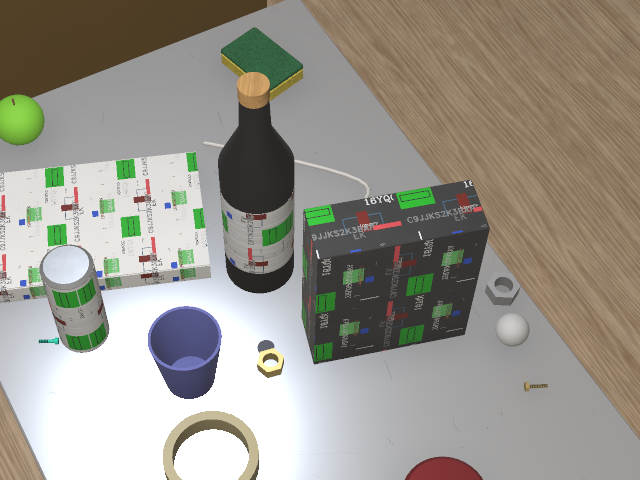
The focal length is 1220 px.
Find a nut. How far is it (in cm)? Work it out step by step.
Location: (273, 356)
Edge pixels: (270, 349), (270, 377)
Apparent size = 377 - 349 = 28 px
Actual size ≈ 3.0 cm
Distance = focal length · actual size / apparent size = 1220 · 3.0 / 28 = 130.7 cm
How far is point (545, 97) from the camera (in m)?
2.368
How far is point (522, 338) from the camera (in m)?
1.284
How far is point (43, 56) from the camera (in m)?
1.604
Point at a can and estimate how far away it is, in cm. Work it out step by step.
Location: (75, 298)
Edge pixels: (50, 304), (100, 292)
Apparent size = √((100 - 50)² + (304 - 292)²) = 51 px
Actual size ≈ 5.0 cm
Distance = focal length · actual size / apparent size = 1220 · 5.0 / 51 = 119.6 cm
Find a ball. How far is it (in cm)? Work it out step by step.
Location: (512, 329)
Edge pixels: (501, 318), (524, 341)
Apparent size = √((524 - 501)² + (341 - 318)²) = 33 px
Actual size ≈ 3.4 cm
Distance = focal length · actual size / apparent size = 1220 · 3.4 / 33 = 125.7 cm
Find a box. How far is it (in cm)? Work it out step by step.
Location: (391, 270)
Edge pixels: (302, 288), (483, 255)
Apparent size = √((483 - 302)² + (288 - 255)²) = 184 px
Actual size ≈ 18.7 cm
Distance = focal length · actual size / apparent size = 1220 · 18.7 / 184 = 124.0 cm
